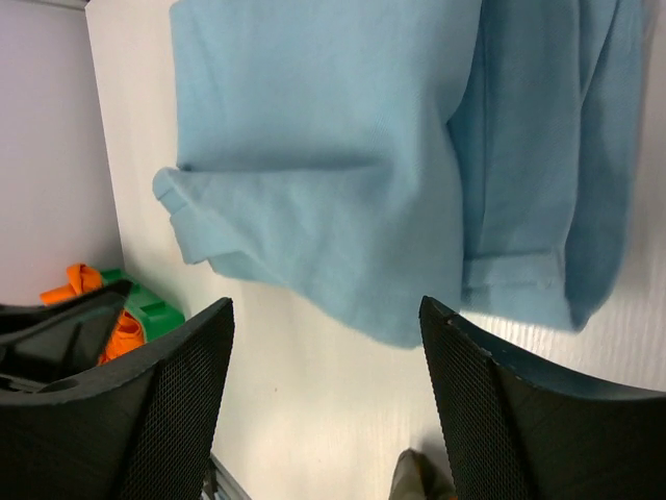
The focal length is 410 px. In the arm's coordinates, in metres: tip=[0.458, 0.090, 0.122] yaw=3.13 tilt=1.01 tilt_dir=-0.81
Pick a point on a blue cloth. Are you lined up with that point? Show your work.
Blue cloth: pixel (512, 138)
Where the gripper would land if it went straight down: (445, 269)
Error right in the picture: about 0.019 m
Error up in the picture: about 0.063 m
Picture right, in the arm's axes = (cos(yaw), sin(yaw)) = (cos(3.13), sin(3.13)) = (-1.000, 0.012)
Picture up, in the arm's axes = (-sin(yaw), cos(yaw)) = (-0.012, -1.000)
Move = error right * picture right + error up * picture up = 0.019 * (-1.000, 0.012) + 0.063 * (-0.012, -1.000) = (-0.020, -0.063) m
New position = tip + move = (0.458, 0.090) + (-0.020, -0.063) = (0.438, 0.027) m
Distance to move = sqrt((-0.020)^2 + (-0.063)^2) = 0.066 m
Lined up (within 0.02 m)? 0.066 >= 0.02, so no
